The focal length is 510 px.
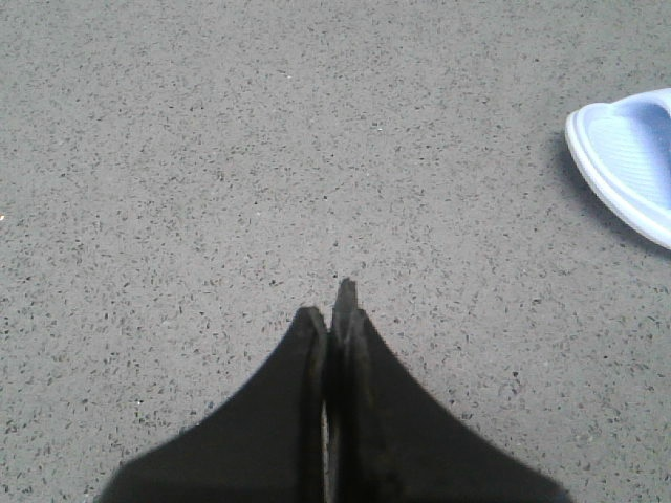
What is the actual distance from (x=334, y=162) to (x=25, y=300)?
18.5 cm

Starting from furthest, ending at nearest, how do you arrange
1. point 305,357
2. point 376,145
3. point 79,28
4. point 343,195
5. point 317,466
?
point 79,28
point 376,145
point 343,195
point 305,357
point 317,466

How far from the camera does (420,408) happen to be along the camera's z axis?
0.079 metres

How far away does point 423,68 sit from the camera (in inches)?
14.14

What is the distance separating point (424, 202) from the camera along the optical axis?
0.978 feet

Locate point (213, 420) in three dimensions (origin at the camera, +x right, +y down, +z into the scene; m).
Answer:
(-0.017, 0.027, 0.071)

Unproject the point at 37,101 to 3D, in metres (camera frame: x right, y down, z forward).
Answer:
(-0.203, -0.086, 0.351)

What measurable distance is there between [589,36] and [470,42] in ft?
0.282

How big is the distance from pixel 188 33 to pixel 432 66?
7.20 inches

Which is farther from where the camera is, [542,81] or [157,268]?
[542,81]

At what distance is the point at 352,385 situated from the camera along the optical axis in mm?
93

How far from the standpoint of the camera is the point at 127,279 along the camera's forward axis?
0.276 meters

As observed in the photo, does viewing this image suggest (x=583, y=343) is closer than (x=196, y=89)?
Yes

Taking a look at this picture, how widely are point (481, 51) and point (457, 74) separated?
30mm

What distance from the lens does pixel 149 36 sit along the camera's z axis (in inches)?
15.20

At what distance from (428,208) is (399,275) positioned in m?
0.047

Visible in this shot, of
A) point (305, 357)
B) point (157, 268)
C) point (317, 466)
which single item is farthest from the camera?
point (157, 268)

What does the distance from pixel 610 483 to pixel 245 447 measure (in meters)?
0.215

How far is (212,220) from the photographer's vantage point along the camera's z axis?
295 mm

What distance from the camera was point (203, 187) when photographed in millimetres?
308

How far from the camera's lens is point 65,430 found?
0.235 meters

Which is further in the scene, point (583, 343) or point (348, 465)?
point (583, 343)

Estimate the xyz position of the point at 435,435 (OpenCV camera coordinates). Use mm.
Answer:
(13, 28, 70)
